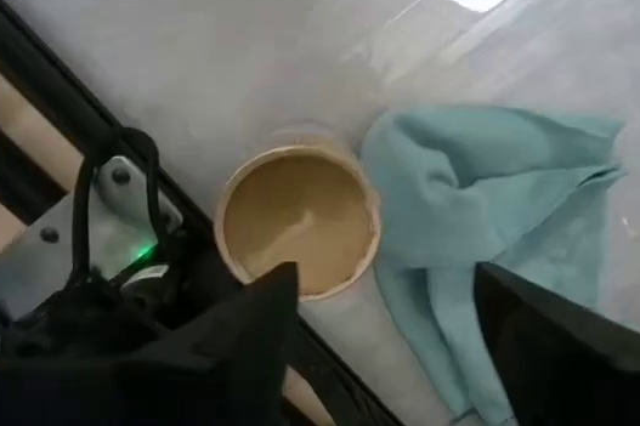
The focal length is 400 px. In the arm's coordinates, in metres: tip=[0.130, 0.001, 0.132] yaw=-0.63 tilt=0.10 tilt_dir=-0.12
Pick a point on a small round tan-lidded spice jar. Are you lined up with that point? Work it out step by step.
Small round tan-lidded spice jar: pixel (300, 222)
Where the gripper would land: (375, 240)
Gap right in the image ≈ -0.027 m
Gap up in the image ≈ 0.004 m
Image right, in the arm's axes = (cos(yaw), sin(yaw)) = (cos(-0.63), sin(-0.63)) = (0.808, -0.589)
Image up, in the arm's axes = (-sin(yaw), cos(yaw)) = (0.589, 0.808)
Move = gap right × image right + gap up × image up = -0.027 × (0.808, -0.589) + 0.004 × (0.589, 0.808) = (-0.019, 0.019) m
New position = tip + move = (0.130, 0.001) + (-0.019, 0.019) = (0.111, 0.020) m
Length of the move = √((-0.019)² + 0.019²) = 0.027 m
Lined up (within 0.02 m)? 0.027 ≥ 0.02, so no
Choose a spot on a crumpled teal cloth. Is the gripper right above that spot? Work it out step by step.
Crumpled teal cloth: pixel (486, 222)
Where the gripper would land: (375, 240)
Gap right in the image ≈ 0.070 m
Gap up in the image ≈ -0.018 m, after correcting for the viewing angle (in raw pixels, the point is above the landing spot)
Image right, in the arm's axes = (cos(yaw), sin(yaw)) = (cos(-0.63), sin(-0.63)) = (0.808, -0.589)
Image up, in the arm's axes = (-sin(yaw), cos(yaw)) = (0.589, 0.808)
Move = gap right × image right + gap up × image up = 0.070 × (0.808, -0.589) + (-0.018) × (0.589, 0.808) = (0.046, -0.056) m
New position = tip + move = (0.130, 0.001) + (0.046, -0.056) = (0.176, -0.055) m
Length of the move = √(0.046² + (-0.056)²) = 0.072 m
Lined up (within 0.02 m)? 0.072 ≥ 0.02, so no
